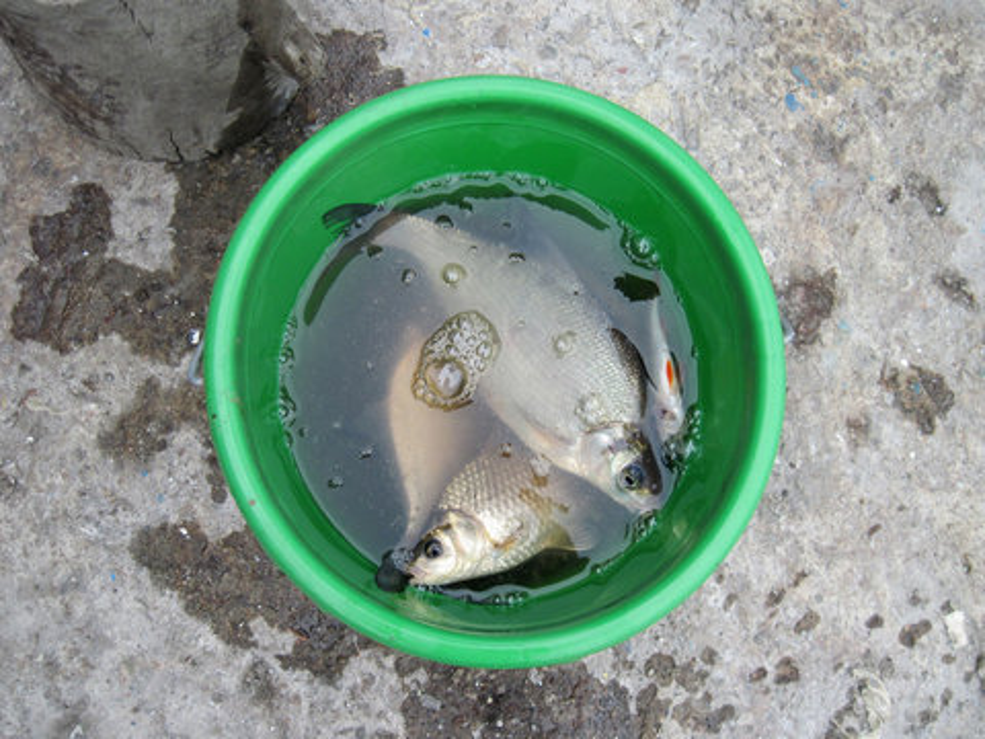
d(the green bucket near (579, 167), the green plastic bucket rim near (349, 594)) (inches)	10.0
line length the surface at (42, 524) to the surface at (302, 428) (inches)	7.7
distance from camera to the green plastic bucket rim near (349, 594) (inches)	23.8
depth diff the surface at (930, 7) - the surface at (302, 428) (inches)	6.1
